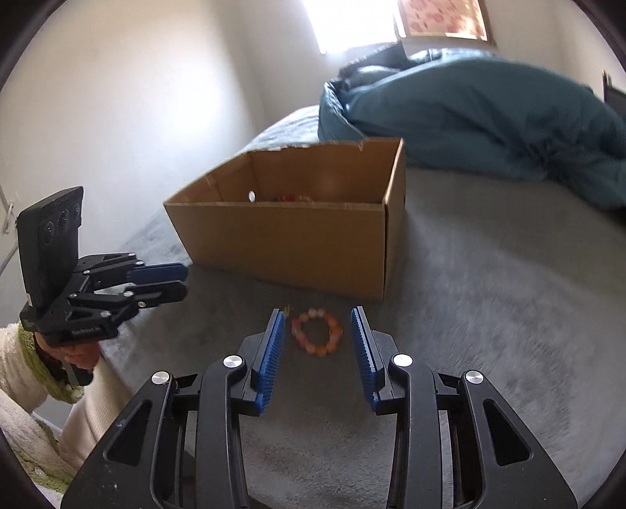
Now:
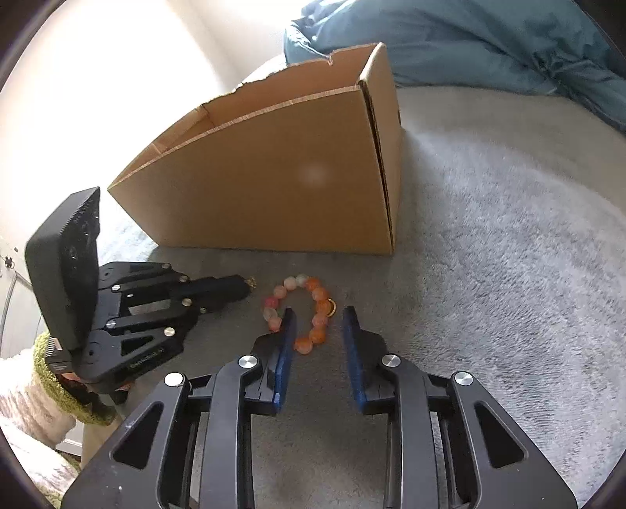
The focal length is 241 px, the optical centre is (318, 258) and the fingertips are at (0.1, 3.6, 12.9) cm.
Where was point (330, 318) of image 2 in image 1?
[337, 336]
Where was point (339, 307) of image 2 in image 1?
[345, 330]
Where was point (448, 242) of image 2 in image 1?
[421, 299]
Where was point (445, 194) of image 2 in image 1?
[425, 265]
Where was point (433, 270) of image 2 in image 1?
[407, 315]
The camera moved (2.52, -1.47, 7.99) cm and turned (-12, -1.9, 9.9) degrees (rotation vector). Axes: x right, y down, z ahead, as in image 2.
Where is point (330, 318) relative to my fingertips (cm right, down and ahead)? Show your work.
Same point in image 1: (337, 336)
Lens distortion: small
With the camera's turn undone = (337, 336) rotated by (12, 1.9, -9.9) degrees = (352, 279)
Disparity in y = 279 - 318 = -39 px
Pixels from centre = 279 - 258 = 21 px
Depth = (focal length · move down - pixels from centre · move ahead) / disparity = (241 · (-1.47) - 21 · 7.99) / (-39) = (-354.27 - 167.79) / (-39) = -522.06 / (-39) = 13.4 cm
Right of the camera = (x - centre x) · depth / focal length = (330 - 318) · 13.4 / 241 = 0.7 cm
Down from the camera = (y - centre y) · depth / focal length = (318 - 258) · 13.4 / 241 = 3.3 cm
Offset = (right, down, depth) - fingertips = (0.7, 3.3, 13.4) - (0.1, 3.6, 12.9) = (0.6, -0.3, 0.5) cm
If I closed now, would that point be between the fingertips? maybe
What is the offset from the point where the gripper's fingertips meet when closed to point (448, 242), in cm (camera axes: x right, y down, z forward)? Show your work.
Same point in image 1: (421, 299)
Lens distortion: too large to triangulate
Estimated depth ≈ 14.5 cm
Right of the camera ≈ 8.7 cm
Down from the camera ≈ -1.1 cm
Offset = (right, down, depth) - fingertips = (8.7, -1.1, 14.5) - (0.1, 3.6, 12.9) = (8.6, -4.7, 1.6) cm
If I closed now, would that point be between the fingertips? no
